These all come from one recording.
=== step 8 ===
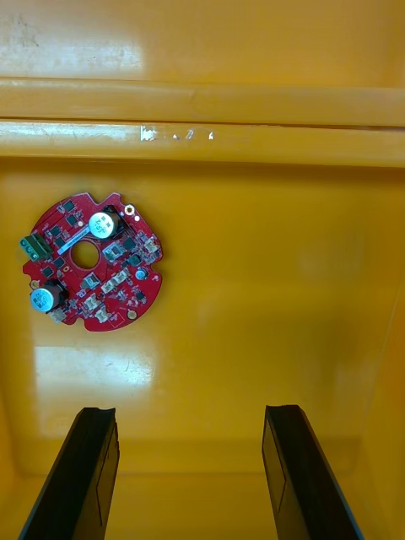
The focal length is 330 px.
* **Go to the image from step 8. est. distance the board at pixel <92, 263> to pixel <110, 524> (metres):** 0.214
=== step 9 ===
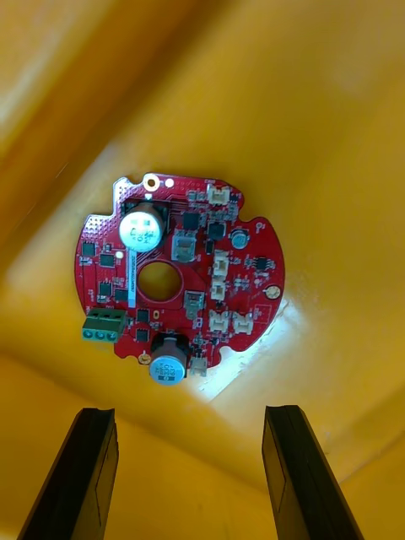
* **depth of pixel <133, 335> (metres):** 0.154
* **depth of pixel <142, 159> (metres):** 0.132
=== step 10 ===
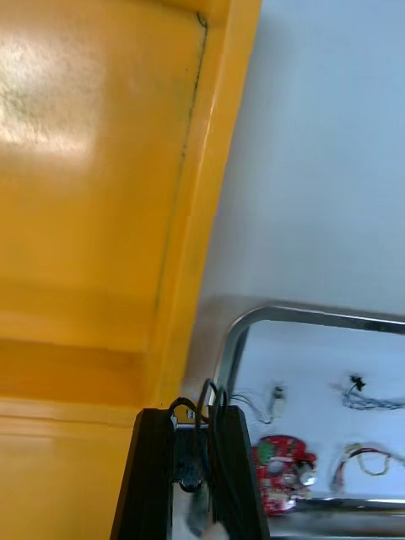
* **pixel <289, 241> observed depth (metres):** 0.284
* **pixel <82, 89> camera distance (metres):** 0.235
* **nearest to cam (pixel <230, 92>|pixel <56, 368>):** pixel <230, 92>
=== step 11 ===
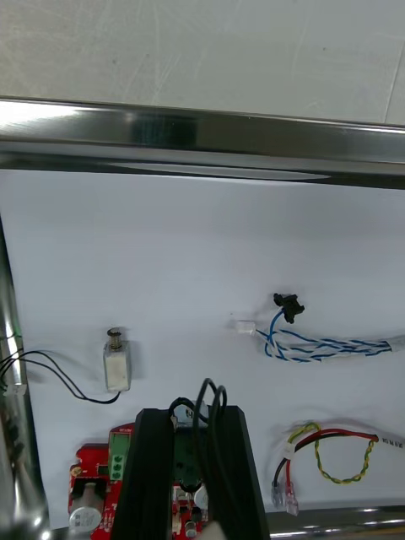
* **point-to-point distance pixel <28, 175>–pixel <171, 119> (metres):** 0.063
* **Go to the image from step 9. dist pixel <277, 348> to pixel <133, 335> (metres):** 0.078
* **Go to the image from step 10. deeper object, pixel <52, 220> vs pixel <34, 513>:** pixel <34, 513>
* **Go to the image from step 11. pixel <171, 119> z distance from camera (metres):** 0.098
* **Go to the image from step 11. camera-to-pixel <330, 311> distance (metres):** 0.162
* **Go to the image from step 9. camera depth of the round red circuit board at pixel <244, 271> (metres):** 0.140
